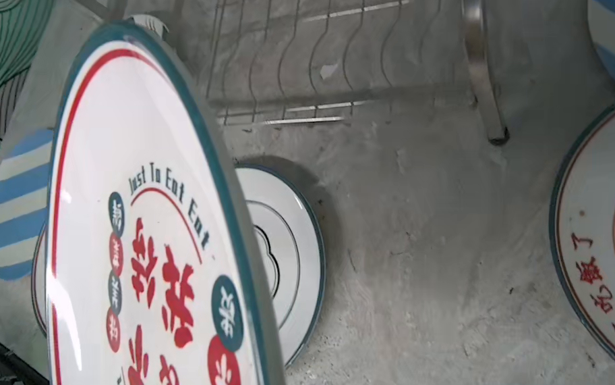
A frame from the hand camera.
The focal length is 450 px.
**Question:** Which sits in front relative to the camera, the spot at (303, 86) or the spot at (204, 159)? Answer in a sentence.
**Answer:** The spot at (204, 159) is closer.

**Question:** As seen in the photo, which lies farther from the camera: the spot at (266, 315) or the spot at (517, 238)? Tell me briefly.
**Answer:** The spot at (517, 238), by depth.

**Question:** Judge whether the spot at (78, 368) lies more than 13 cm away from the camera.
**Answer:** Yes.

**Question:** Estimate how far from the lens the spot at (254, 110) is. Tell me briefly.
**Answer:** Estimated at 49.0 cm.

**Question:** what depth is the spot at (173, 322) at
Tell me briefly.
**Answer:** 15.5 cm.

